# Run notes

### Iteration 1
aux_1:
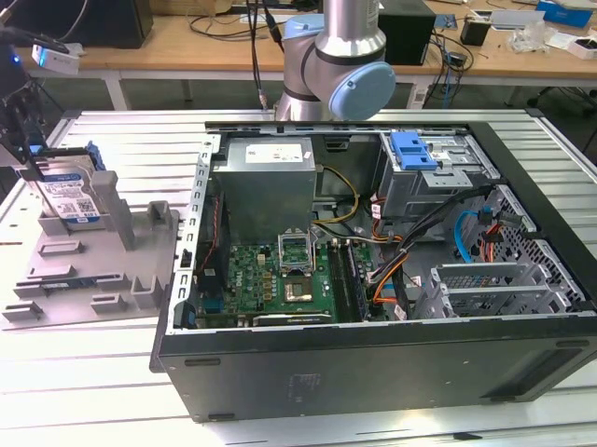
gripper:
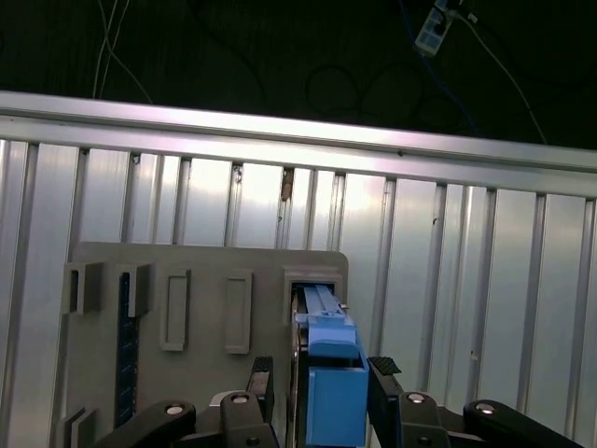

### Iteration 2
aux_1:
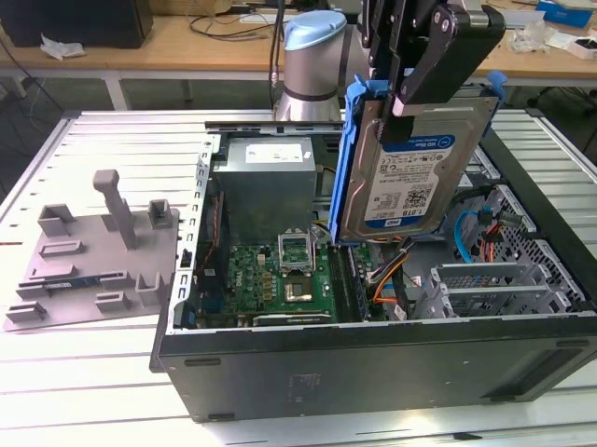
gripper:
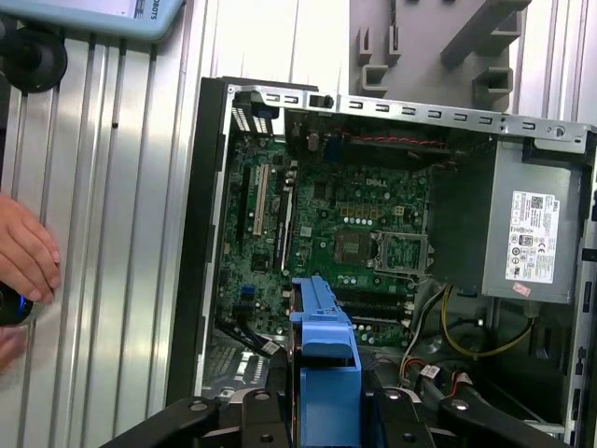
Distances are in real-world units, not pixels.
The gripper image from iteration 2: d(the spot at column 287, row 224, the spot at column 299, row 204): 0.076 metres
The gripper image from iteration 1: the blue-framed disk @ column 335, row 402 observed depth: 0.125 metres
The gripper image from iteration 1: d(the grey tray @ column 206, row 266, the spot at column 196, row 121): 0.111 metres
